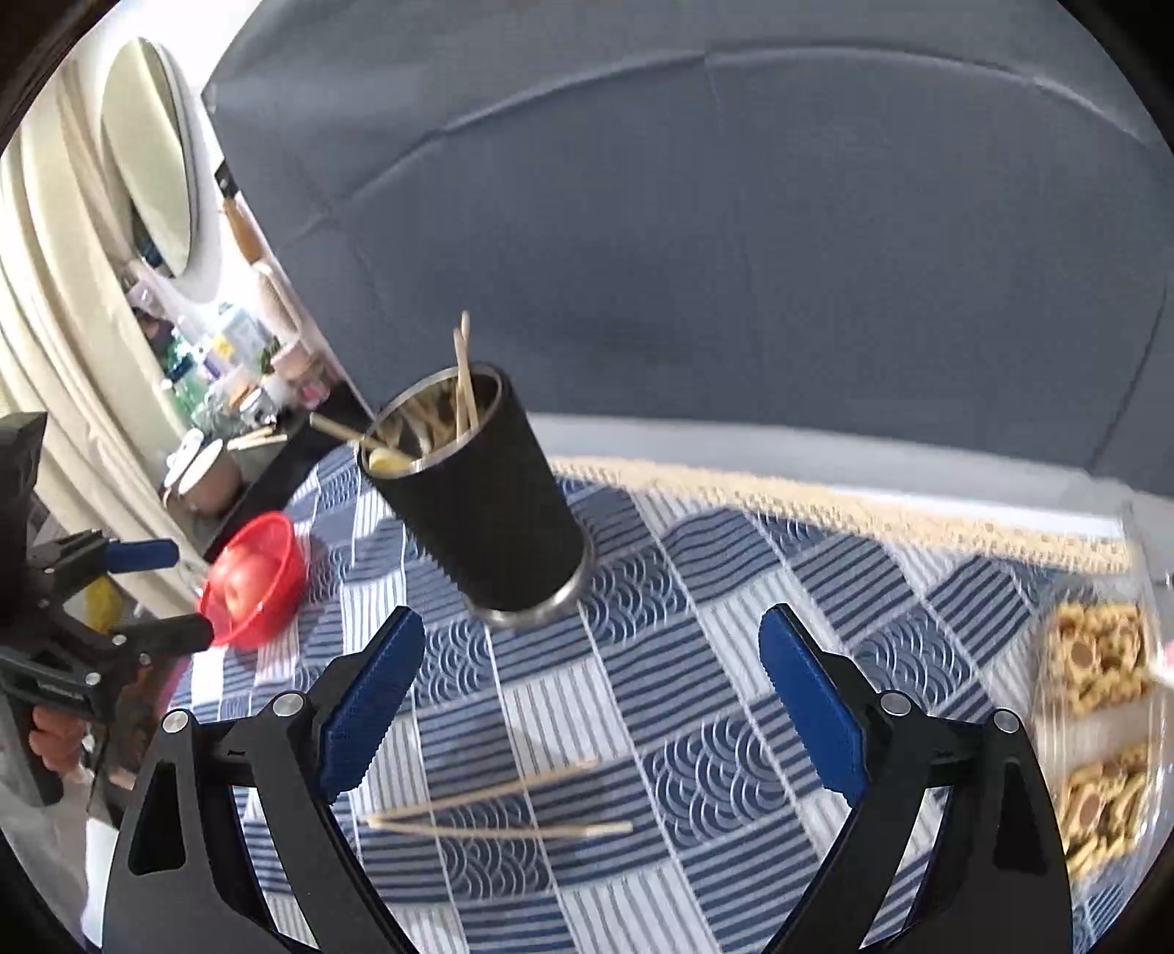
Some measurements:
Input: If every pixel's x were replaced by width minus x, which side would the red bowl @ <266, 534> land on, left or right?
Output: Right.
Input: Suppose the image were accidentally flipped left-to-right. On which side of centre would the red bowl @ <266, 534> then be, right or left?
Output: Right.
